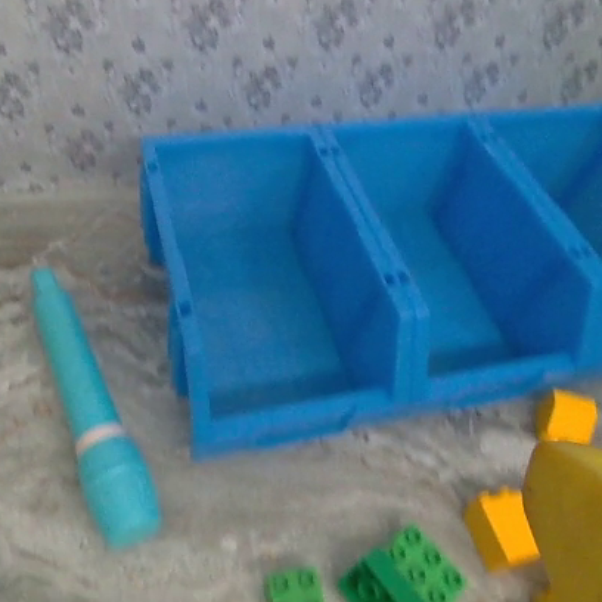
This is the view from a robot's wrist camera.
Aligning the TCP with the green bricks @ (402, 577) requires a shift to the right.
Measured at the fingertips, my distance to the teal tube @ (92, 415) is 13 inches.
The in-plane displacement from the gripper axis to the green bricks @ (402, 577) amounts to 4 inches to the right and 10 inches down.
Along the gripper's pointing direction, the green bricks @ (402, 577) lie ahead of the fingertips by 7 inches.
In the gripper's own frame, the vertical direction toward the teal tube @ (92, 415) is down.
